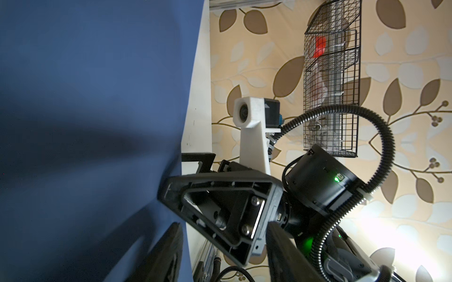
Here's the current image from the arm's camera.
Would the gripper have to move left or right to meet the paper at (85, 97)?
=> left
the depth at the paper at (85, 97)?
=> 2.0 inches
Along the gripper frame's vertical axis, how far is the paper at (85, 97) from where the gripper points?
=> up 3.0 inches
